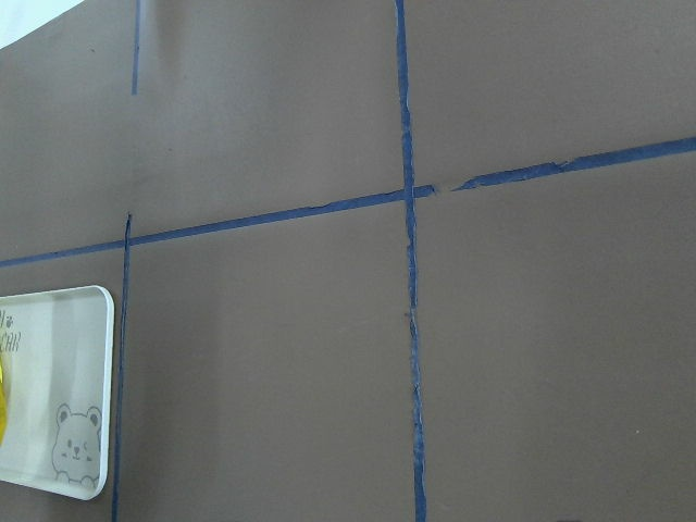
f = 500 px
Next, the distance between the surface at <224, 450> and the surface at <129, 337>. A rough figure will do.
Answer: 204 mm
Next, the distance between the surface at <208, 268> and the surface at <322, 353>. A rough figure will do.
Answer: 183 mm
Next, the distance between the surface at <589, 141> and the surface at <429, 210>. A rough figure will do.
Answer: 137 mm
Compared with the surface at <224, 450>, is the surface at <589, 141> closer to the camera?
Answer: yes
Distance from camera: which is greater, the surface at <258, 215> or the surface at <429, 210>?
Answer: the surface at <258, 215>
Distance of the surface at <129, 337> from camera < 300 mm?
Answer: no
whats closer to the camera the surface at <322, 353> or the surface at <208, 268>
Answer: the surface at <322, 353>
